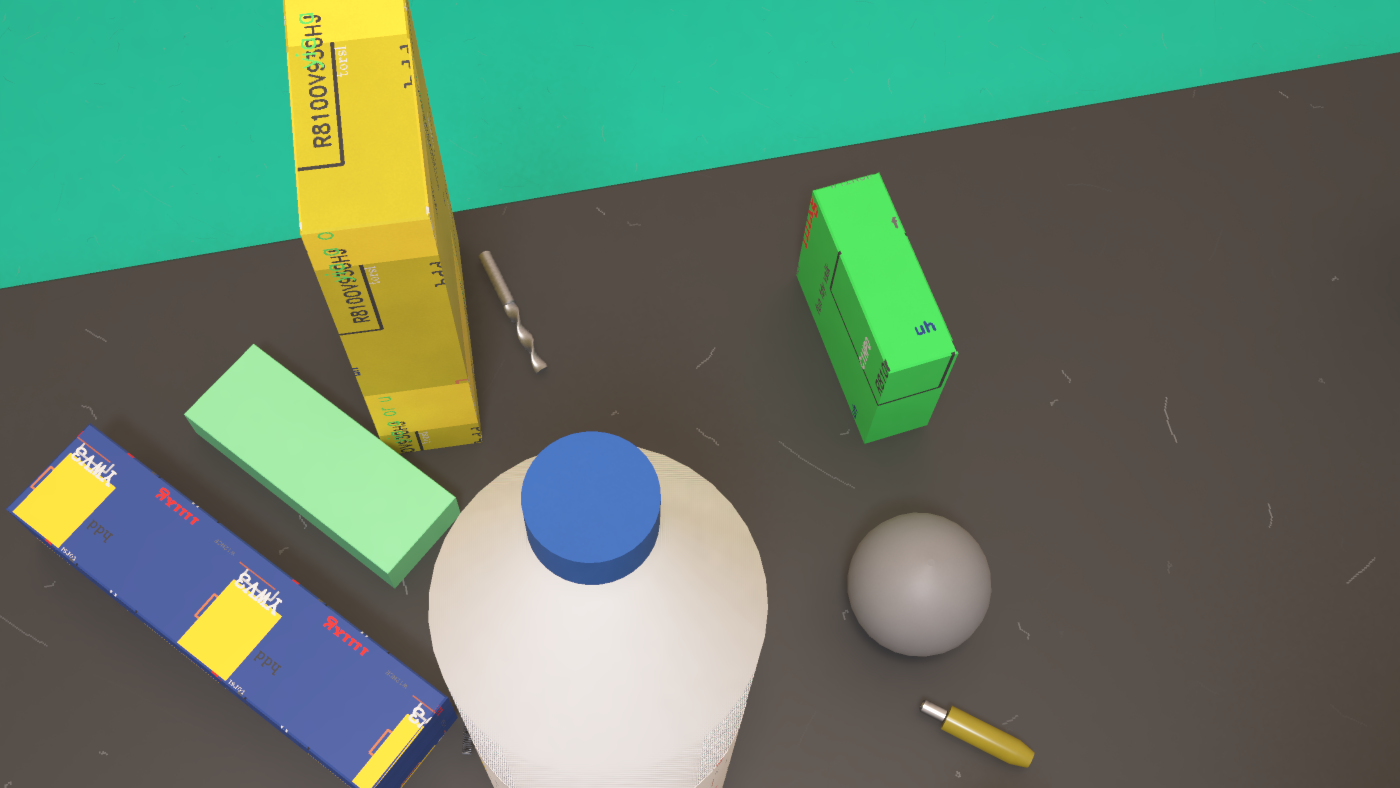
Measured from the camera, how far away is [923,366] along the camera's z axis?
0.621 meters

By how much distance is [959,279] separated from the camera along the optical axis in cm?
71.8

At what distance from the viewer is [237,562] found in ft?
2.012

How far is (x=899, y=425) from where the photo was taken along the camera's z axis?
2.217 ft

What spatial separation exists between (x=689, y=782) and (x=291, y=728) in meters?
0.202

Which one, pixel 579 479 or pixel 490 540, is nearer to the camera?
pixel 579 479

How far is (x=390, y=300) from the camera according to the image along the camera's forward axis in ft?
1.800

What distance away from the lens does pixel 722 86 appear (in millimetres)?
1562

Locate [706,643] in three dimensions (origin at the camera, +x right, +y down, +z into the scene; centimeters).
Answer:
(0.2, 6.1, 38.4)

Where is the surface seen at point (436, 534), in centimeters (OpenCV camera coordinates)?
(-10.9, 5.8, 65.3)

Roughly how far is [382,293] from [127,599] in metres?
0.170

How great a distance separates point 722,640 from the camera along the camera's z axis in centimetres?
39.0

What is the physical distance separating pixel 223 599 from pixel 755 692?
0.212 m

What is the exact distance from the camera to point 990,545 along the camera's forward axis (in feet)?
2.188

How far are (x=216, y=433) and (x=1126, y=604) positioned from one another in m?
0.383

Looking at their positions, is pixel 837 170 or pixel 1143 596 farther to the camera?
pixel 837 170

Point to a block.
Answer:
(324, 465)

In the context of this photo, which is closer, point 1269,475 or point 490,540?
point 490,540
